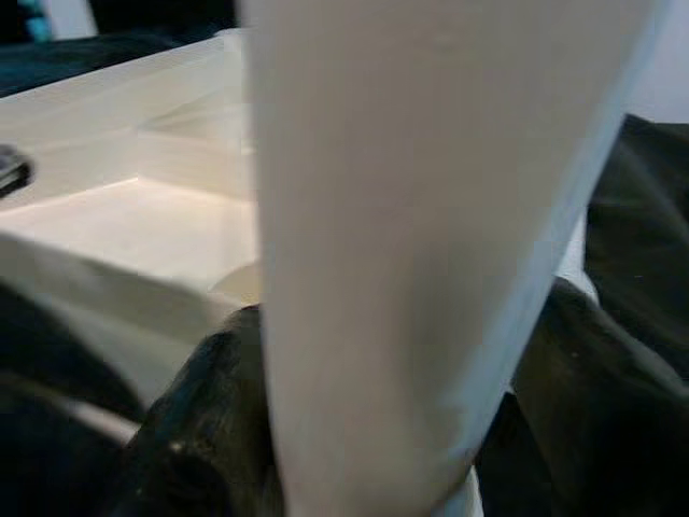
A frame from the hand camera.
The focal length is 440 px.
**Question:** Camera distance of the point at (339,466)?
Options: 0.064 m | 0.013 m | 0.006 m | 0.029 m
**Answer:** 0.064 m

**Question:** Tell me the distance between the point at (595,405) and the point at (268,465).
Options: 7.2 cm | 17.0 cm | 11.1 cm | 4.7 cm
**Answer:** 4.7 cm

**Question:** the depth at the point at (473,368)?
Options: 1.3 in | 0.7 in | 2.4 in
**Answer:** 2.4 in

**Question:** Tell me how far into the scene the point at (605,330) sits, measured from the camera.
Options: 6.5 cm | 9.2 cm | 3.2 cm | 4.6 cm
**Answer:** 6.5 cm

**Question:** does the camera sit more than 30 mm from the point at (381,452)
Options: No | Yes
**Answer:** Yes

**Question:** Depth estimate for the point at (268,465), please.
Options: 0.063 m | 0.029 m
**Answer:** 0.063 m

